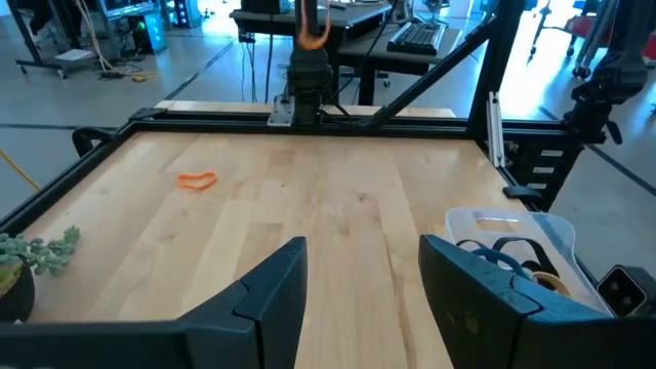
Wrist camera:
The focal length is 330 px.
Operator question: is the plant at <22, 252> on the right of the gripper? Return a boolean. False
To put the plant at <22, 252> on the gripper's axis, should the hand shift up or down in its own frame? Down
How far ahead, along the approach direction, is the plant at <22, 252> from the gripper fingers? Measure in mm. 189 mm
